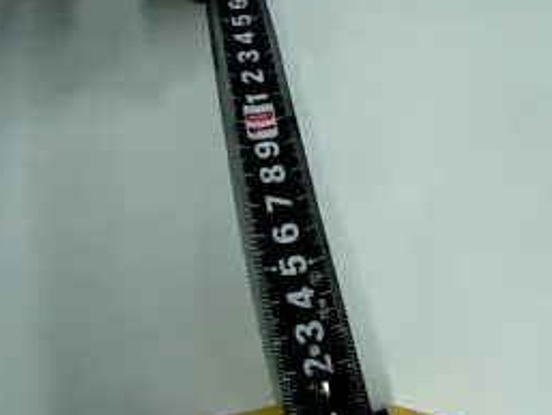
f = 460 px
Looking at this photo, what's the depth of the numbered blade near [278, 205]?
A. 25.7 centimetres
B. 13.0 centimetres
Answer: B
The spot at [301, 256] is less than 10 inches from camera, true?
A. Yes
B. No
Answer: A
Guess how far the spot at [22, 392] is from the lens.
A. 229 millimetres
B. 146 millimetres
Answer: B
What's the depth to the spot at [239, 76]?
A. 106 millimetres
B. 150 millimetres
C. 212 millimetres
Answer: B
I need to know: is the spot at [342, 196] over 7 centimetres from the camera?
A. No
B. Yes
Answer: B
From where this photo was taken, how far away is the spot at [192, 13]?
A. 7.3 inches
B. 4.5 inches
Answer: A
